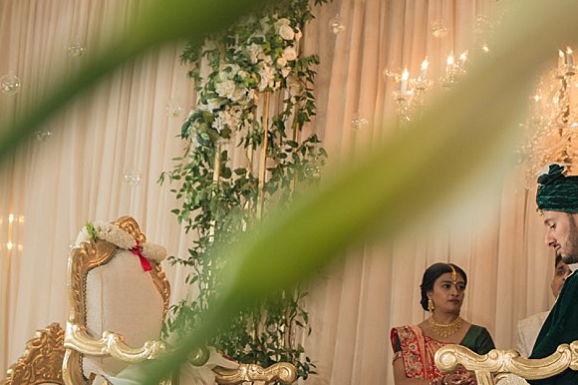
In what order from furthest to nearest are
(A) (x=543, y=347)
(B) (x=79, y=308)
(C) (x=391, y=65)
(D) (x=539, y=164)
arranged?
(C) (x=391, y=65), (D) (x=539, y=164), (B) (x=79, y=308), (A) (x=543, y=347)

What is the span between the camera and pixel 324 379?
21.4ft

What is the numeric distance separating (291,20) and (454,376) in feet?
6.71

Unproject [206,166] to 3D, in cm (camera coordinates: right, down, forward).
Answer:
(-46, -15, 602)

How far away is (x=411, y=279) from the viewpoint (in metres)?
6.55

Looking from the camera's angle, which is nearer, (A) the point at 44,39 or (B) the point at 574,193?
(B) the point at 574,193

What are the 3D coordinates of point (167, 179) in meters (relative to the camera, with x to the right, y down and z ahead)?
(-0.80, -0.09, 7.09)

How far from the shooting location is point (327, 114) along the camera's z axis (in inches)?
276

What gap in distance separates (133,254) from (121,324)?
318 mm

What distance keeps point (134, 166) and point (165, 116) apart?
0.41 meters

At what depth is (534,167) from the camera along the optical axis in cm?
583

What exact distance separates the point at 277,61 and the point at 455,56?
3.98 feet

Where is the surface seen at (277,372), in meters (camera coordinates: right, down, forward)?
(-0.05, 0.74, 4.36)

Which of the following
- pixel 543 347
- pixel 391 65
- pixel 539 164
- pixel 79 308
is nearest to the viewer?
pixel 543 347

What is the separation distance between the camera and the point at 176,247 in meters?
7.07

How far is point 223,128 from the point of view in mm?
5931

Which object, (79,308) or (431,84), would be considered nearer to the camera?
(79,308)

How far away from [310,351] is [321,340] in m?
0.10

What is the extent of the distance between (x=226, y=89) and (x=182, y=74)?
1.46 m

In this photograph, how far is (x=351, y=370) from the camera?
21.3 ft

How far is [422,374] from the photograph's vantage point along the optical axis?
5514mm

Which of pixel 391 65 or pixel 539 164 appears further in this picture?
pixel 391 65

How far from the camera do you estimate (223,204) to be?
5919mm
